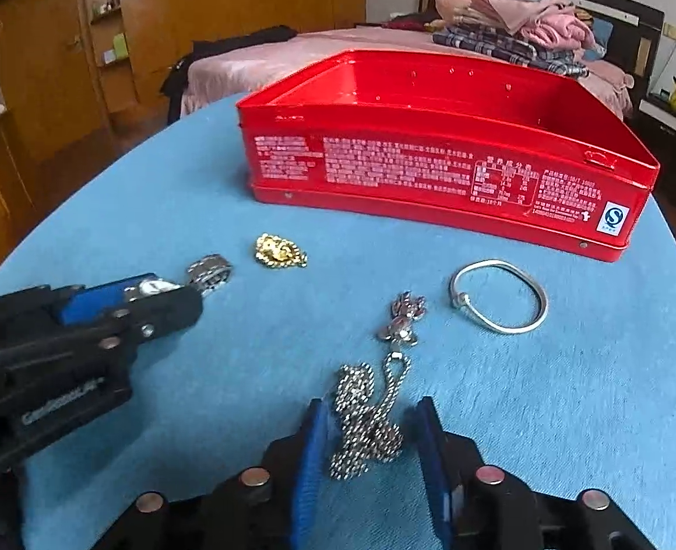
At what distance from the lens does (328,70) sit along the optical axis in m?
0.304

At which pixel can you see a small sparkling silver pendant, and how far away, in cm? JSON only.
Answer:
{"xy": [402, 317], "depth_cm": 15.1}

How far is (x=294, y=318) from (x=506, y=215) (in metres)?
0.125

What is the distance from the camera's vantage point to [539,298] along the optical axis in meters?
0.155

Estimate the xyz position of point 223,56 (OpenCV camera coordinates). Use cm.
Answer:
(-52.3, -98.0, 132.2)

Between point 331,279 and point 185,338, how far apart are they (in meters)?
0.076

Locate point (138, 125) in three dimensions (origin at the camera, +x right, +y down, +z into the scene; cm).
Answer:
(-169.0, -130.0, 249.7)

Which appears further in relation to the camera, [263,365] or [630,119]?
[630,119]

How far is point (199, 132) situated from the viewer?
0.372 meters

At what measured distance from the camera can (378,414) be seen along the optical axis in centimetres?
11.9

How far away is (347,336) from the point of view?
0.485 ft

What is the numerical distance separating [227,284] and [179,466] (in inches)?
3.69

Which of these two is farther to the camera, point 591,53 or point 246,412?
point 591,53

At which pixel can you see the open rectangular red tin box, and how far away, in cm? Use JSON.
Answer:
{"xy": [447, 177], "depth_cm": 17.8}

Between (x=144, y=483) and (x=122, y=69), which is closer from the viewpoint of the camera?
(x=144, y=483)

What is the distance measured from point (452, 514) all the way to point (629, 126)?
6.870 feet

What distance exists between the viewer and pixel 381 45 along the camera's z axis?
1184 mm

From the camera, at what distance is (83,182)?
1.794 meters

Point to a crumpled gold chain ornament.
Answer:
(277, 252)

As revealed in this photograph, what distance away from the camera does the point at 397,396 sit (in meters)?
0.126

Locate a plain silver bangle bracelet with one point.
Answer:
(499, 297)
